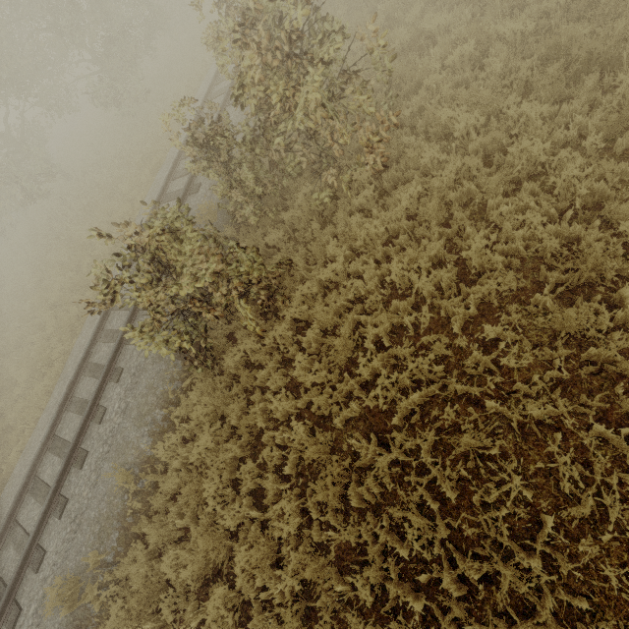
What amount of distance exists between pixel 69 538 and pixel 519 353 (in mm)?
9755

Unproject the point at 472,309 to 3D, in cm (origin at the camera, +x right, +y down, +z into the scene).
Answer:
(243, -8, 484)

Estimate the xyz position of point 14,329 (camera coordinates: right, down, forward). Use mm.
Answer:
(-14328, 727, 15008)

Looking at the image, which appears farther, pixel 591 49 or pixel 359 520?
pixel 591 49

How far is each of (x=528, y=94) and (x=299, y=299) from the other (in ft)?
20.3

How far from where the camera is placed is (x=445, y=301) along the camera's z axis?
5246 millimetres

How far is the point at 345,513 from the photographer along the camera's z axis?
4.94 meters

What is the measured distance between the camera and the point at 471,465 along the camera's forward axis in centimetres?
422

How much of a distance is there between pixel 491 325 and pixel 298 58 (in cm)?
592

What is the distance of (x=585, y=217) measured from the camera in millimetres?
4918

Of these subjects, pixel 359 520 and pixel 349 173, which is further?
pixel 349 173

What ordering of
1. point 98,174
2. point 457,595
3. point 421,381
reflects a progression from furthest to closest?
point 98,174 > point 421,381 > point 457,595

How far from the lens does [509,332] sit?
450 cm

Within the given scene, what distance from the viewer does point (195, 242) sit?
5.55 m

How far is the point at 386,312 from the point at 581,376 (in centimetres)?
292

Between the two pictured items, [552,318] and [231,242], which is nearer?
[552,318]

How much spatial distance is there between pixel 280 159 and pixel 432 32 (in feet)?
18.1

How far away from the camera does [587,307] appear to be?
13.9ft

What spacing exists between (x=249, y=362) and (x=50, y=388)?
335 inches

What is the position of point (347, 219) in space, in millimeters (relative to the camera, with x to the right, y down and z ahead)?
(737, -2123, 7039)

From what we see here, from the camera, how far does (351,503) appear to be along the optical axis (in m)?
4.95

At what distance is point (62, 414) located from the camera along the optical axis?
880cm

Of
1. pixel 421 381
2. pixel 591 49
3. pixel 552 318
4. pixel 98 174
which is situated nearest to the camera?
pixel 552 318
